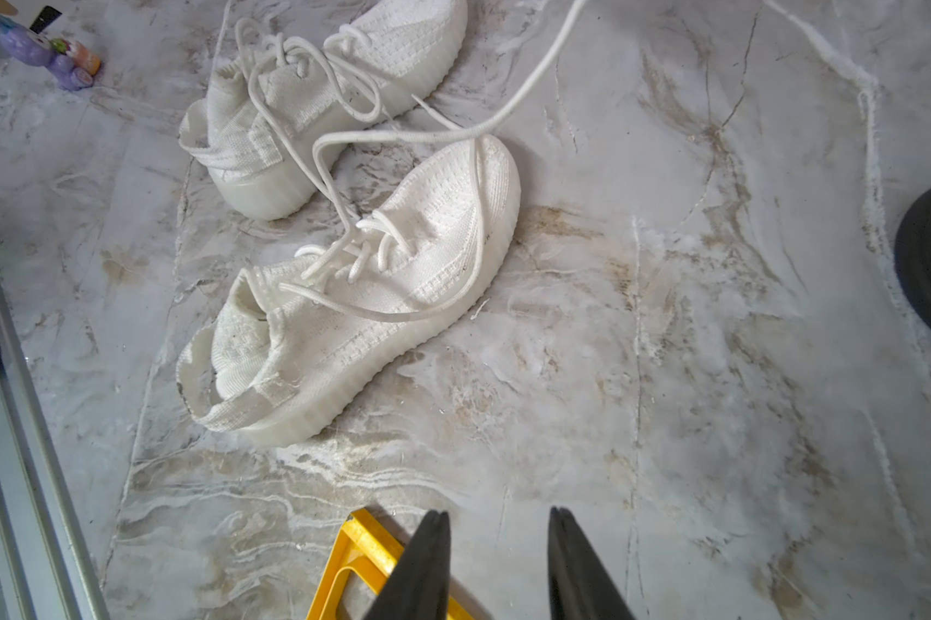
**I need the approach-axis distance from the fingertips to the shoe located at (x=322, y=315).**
12.0 centimetres.

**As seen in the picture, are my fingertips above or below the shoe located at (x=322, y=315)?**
Below.

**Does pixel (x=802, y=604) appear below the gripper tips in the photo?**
Yes.

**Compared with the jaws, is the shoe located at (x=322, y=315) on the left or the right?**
Left.

